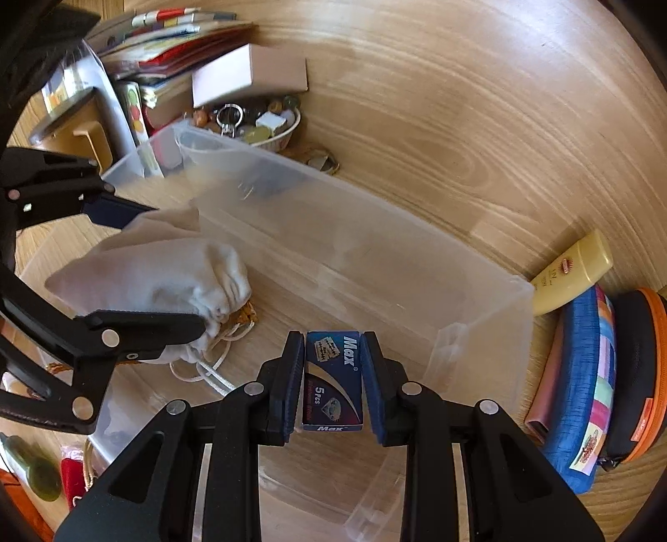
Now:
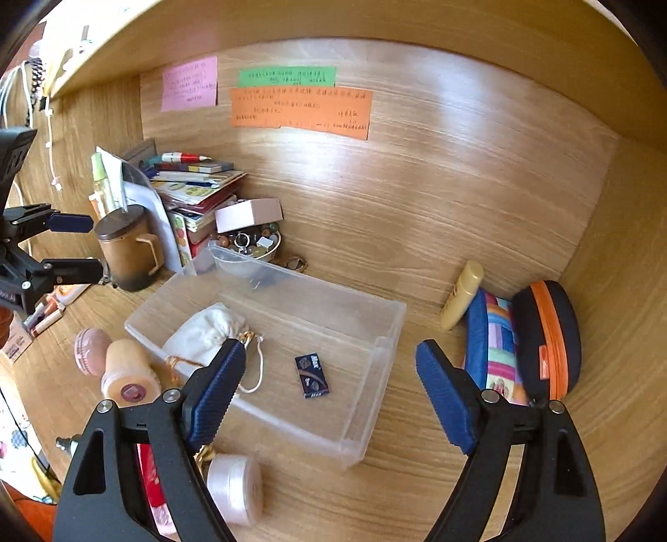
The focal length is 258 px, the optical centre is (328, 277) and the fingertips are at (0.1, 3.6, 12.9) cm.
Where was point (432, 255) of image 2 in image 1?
[542, 197]
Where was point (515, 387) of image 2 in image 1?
[601, 439]
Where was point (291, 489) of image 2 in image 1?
out of view
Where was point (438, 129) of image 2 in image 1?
out of view
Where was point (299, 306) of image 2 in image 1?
[321, 240]
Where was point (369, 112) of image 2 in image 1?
out of view
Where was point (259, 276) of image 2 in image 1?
[256, 177]
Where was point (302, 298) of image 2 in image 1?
[330, 226]
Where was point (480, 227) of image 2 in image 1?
[613, 184]
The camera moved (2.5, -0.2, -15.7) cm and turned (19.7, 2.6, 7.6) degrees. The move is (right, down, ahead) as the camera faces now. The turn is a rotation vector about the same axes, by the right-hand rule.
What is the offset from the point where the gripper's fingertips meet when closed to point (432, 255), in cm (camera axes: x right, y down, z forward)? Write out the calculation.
Same point in image 1: (542, 197)
Lens distortion: too large to triangulate
Estimated depth ≈ 33.8 cm
Right of the camera ≈ 14.3 cm
Down from the camera ≈ -3.1 cm
From the fingertips = (right, down, depth) − fingertips = (14.3, -3.1, 33.8) − (0.1, 3.6, 12.9) = (14.2, -6.7, 20.9) cm
Would the fingertips close on that exact spot? no
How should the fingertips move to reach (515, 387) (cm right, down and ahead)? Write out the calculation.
Same point in image 1: (601, 439)
Lens distortion: too large to triangulate
Estimated depth ≈ 20.1 cm
Right of the camera ≈ 19.8 cm
Down from the camera ≈ 11.7 cm
From the fingertips = (right, down, depth) − fingertips = (19.8, 11.7, 20.1) − (0.1, 3.6, 12.9) = (19.7, 8.1, 7.2) cm
Would the fingertips close on that exact spot? no
